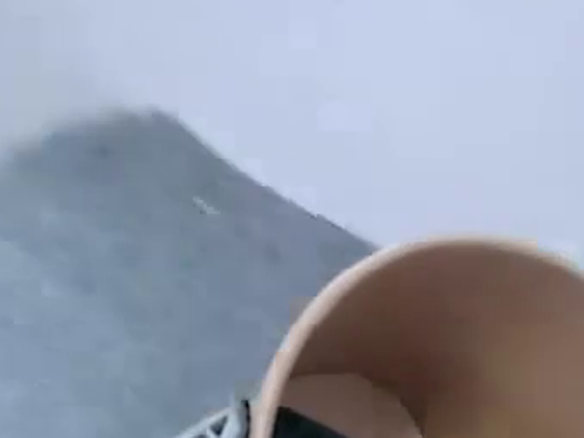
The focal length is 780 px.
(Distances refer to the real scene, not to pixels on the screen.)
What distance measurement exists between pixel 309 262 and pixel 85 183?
0.159 m

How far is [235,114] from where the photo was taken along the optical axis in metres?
0.640

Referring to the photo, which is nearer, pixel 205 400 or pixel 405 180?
pixel 205 400

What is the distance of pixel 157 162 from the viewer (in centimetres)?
55.9

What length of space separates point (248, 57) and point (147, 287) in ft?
0.703

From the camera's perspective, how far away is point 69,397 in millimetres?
418

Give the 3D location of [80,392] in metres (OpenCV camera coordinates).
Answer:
(-0.114, 0.093, 0.420)

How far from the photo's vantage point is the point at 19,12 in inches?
29.23

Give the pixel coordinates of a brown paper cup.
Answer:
(517, 399)

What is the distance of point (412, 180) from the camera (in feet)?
1.856

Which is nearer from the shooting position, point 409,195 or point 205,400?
point 205,400

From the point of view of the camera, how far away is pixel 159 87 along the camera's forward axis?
0.676 m

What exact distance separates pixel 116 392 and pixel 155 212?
140 millimetres

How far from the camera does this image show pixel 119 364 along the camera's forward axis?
435 millimetres

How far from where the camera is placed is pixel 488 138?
514 mm

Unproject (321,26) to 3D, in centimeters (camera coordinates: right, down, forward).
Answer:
(2.1, -13.2, 55.5)

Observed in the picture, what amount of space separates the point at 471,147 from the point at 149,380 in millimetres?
260
